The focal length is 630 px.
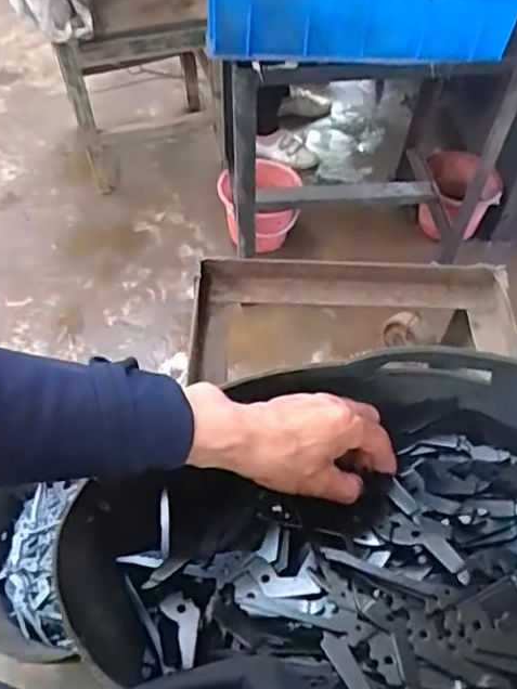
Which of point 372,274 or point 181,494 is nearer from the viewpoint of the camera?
point 181,494

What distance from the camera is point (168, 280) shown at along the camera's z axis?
1.70 m

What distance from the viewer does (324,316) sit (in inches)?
30.85

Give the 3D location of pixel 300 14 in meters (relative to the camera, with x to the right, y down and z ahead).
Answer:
(0.066, -0.512, 0.968)

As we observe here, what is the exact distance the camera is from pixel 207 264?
76.3cm

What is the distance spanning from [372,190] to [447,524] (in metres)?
1.24

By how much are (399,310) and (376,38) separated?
1.669ft

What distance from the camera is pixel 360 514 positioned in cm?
47.9

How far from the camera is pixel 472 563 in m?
0.44

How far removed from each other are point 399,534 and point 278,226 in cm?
124.7

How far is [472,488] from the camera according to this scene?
0.48 metres

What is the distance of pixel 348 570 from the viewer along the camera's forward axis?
0.44 meters

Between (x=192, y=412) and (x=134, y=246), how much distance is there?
4.850 ft

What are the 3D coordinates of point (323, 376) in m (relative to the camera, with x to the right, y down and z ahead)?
(0.053, 0.026, 0.510)

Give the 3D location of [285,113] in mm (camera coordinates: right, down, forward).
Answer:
(95, -800, 2163)

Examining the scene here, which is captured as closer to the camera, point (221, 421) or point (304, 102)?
point (221, 421)

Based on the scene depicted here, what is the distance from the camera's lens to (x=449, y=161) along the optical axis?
1.69m

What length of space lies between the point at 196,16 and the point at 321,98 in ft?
2.40

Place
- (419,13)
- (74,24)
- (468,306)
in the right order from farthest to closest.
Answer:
1. (74,24)
2. (419,13)
3. (468,306)

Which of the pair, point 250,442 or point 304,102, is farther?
point 304,102

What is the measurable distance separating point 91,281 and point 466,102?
42.42 inches

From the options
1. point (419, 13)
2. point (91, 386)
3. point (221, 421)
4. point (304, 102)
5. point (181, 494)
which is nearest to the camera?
point (91, 386)

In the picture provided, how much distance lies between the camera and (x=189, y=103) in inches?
81.70
